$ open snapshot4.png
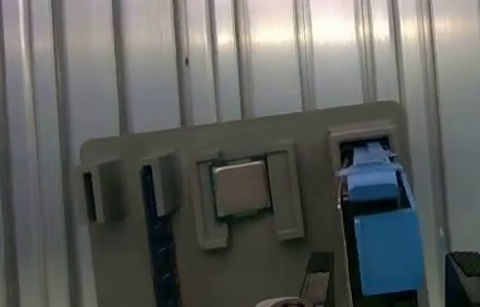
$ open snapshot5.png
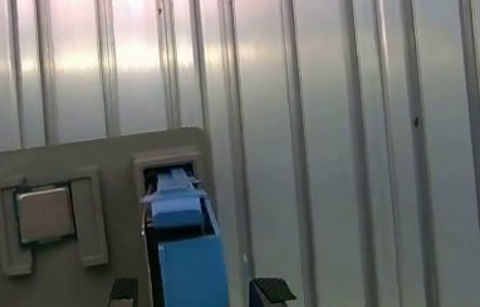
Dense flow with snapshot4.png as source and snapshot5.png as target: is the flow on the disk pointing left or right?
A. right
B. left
B.
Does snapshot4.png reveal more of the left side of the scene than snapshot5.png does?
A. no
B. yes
B.
